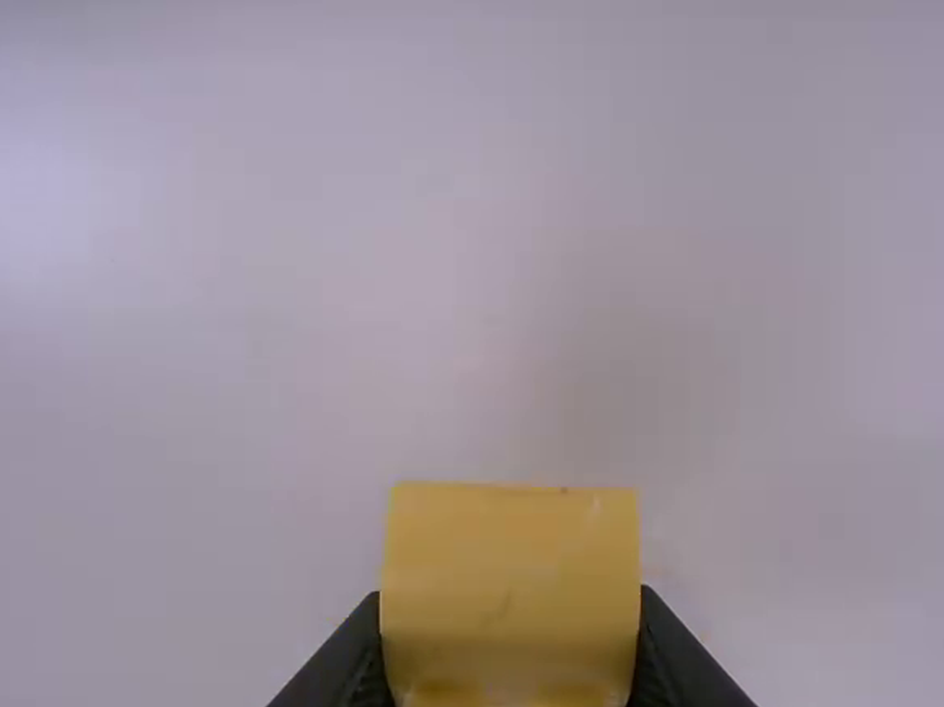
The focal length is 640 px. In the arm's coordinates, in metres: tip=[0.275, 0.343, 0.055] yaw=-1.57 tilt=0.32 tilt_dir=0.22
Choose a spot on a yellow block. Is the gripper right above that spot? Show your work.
Yellow block: at (509, 580)
Going straight down, the gripper lands at: (512, 624)
Offset right in the image ≈ 0.001 m
Offset up in the image ≈ 0.013 m
Image right, in the arm's axes = (cos(yaw), sin(yaw)) = (cos(-1.57), sin(-1.57)) = (0.001, -1.000)
Image up, in the arm's axes = (-sin(yaw), cos(yaw)) = (1.000, 0.001)
Move = offset right * image right + offset up * image up = 0.001 * (0.001, -1.000) + 0.013 * (1.000, 0.001) = (0.013, -0.001) m
New position = tip + move = (0.275, 0.343) + (0.013, -0.001) = (0.288, 0.342) m
Length of the move = sqrt(0.013^2 + (-0.001)^2) = 0.013 m
Lined up (within 0.02 m)? 0.013 < 0.02, so yes
